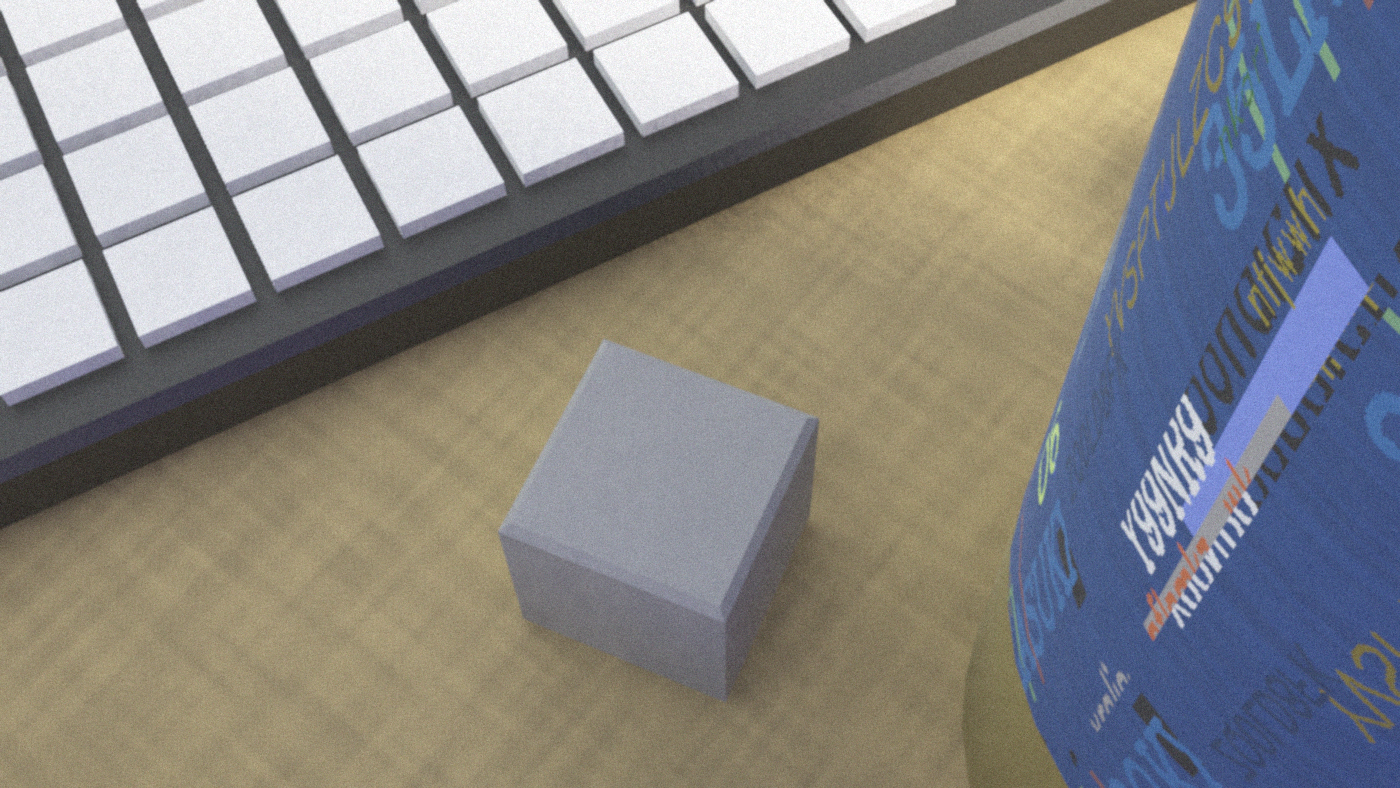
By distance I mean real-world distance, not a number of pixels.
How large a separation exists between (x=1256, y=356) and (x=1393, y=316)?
0.047 feet

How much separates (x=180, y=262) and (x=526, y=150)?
51 millimetres

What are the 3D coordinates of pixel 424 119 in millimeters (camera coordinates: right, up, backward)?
(-41, 41, -238)

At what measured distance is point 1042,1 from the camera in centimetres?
24.8

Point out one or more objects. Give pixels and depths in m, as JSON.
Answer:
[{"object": "cube", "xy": [661, 517], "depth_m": 0.188}]

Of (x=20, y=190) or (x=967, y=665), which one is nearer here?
(x=967, y=665)

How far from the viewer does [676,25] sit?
243 millimetres

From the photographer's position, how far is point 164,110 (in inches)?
9.40

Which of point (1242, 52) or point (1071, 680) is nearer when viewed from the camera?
point (1242, 52)

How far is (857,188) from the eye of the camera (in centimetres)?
24.8

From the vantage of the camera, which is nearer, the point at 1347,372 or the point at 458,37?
the point at 1347,372

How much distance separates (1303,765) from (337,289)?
0.15 m

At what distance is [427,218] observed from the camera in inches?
8.92

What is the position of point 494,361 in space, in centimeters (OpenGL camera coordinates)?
(-3.0, 0.5, -23.4)

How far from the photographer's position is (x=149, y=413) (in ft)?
0.71

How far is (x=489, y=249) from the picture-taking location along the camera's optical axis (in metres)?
0.23

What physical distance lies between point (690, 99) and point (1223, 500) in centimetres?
14.2

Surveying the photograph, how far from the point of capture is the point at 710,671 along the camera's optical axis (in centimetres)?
19.8
